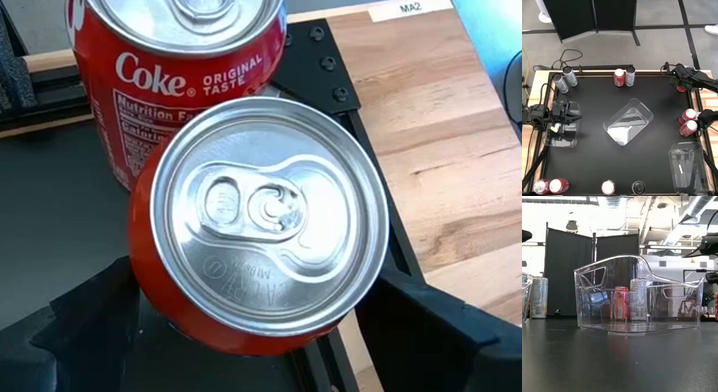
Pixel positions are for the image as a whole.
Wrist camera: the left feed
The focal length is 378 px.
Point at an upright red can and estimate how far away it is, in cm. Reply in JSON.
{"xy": [261, 221], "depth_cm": 8.1}
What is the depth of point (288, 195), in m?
0.08
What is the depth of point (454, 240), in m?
0.22
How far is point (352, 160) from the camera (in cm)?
8.7
